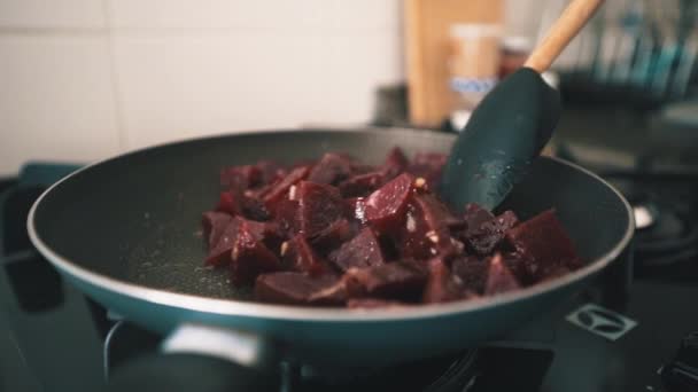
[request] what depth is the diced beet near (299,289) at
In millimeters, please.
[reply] 320mm
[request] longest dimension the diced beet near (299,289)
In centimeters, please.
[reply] 3.8cm
